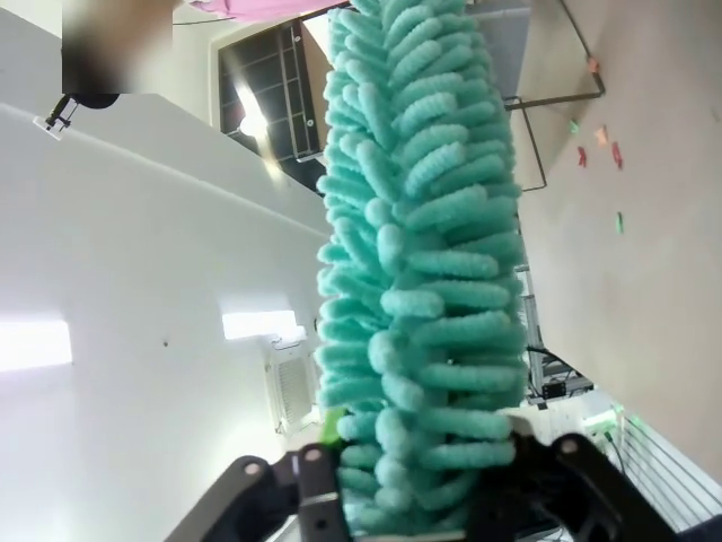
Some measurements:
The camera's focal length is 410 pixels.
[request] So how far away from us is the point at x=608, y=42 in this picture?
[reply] Around 31.2 cm.
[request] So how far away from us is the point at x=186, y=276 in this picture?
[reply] Around 240.9 cm.
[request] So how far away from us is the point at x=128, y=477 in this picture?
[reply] Around 166.9 cm.
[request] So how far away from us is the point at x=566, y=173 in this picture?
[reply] Around 58.9 cm.
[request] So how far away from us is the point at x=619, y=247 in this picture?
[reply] Around 44.2 cm.
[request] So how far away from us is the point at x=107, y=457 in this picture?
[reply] Around 159.4 cm.
